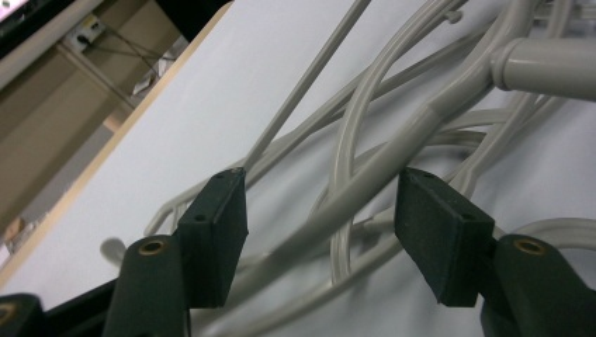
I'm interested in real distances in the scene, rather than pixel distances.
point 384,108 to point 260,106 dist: 13 cm.
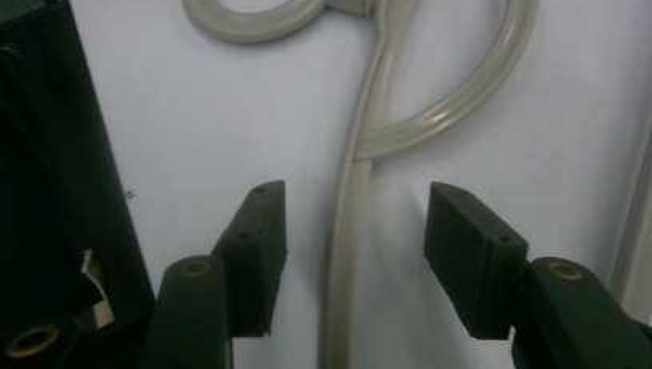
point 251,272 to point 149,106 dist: 9 cm.
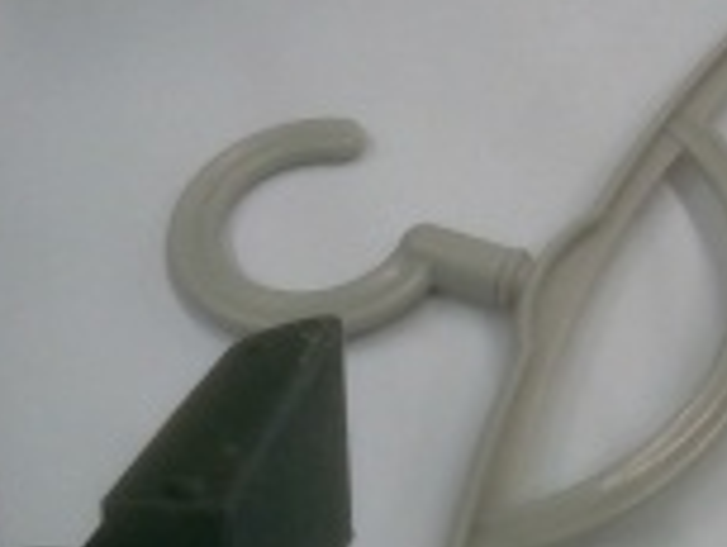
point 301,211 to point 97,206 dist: 5 cm.
